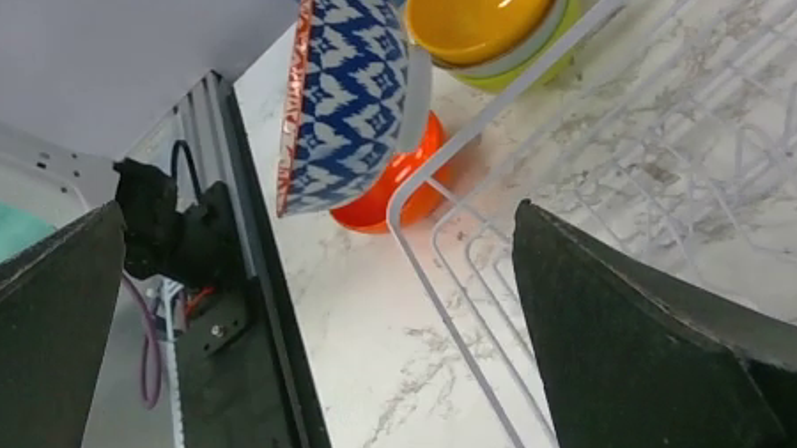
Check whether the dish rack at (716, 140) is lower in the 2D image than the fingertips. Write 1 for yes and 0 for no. 0
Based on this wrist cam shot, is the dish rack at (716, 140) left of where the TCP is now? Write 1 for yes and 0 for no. 0
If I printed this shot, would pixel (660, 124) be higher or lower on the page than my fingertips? higher
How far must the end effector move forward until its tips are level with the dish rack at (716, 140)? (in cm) 18.3
